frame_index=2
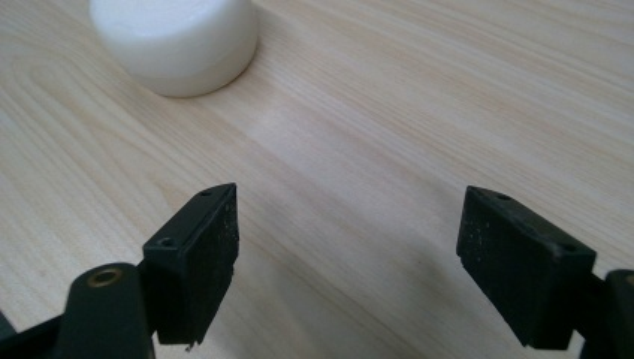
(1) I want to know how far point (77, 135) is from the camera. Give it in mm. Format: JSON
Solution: {"estimate_mm": 145}
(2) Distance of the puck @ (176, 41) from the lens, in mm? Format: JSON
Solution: {"estimate_mm": 121}
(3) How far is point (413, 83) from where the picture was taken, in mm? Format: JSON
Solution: {"estimate_mm": 146}
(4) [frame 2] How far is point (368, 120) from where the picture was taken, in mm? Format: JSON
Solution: {"estimate_mm": 139}
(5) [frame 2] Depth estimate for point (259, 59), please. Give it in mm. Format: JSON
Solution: {"estimate_mm": 157}
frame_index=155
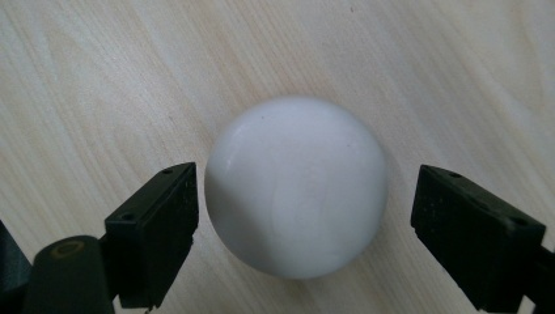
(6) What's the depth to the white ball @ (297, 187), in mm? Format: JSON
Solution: {"estimate_mm": 94}
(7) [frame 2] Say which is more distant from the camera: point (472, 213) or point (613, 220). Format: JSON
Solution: {"estimate": "point (613, 220)"}
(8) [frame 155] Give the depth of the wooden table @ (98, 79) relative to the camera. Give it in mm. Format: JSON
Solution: {"estimate_mm": 127}
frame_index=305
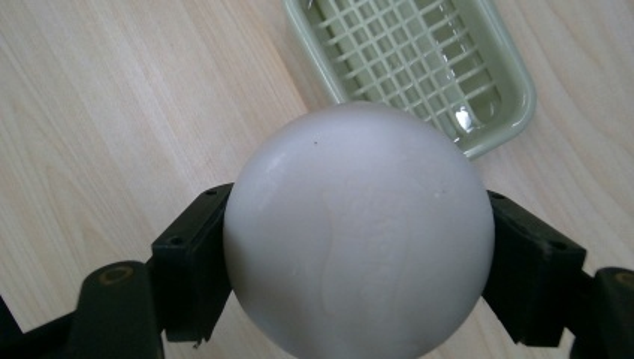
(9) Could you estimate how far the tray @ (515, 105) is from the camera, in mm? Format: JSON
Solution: {"estimate_mm": 154}
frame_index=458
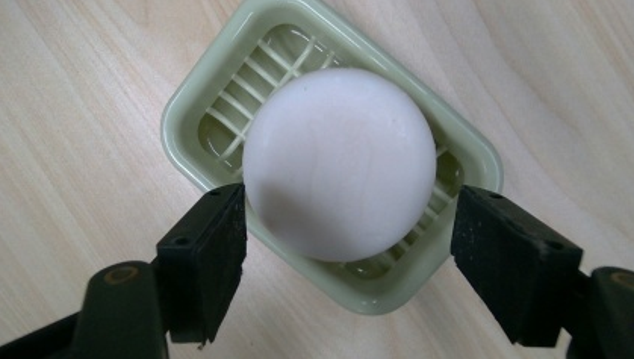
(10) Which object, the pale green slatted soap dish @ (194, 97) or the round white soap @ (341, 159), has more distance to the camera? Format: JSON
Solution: {"estimate": "pale green slatted soap dish"}
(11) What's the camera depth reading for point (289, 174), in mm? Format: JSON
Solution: {"estimate_mm": 106}
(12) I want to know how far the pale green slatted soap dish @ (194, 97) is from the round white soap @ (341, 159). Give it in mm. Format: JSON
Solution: {"estimate_mm": 68}
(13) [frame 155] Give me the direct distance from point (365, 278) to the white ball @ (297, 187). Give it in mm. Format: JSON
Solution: {"estimate_mm": 69}
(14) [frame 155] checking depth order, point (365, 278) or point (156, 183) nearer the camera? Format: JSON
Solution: {"estimate": "point (156, 183)"}
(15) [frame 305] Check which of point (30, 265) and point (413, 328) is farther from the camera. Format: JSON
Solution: {"estimate": "point (30, 265)"}
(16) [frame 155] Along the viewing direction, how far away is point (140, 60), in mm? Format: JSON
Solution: {"estimate_mm": 126}
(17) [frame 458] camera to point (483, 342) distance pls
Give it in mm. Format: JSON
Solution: {"estimate_mm": 160}
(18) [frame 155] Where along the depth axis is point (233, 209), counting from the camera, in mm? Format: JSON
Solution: {"estimate_mm": 95}
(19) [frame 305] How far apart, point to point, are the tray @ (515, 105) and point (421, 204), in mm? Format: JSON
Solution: {"estimate_mm": 120}
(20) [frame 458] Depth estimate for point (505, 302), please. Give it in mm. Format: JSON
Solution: {"estimate_mm": 75}
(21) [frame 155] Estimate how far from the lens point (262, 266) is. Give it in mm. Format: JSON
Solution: {"estimate_mm": 97}
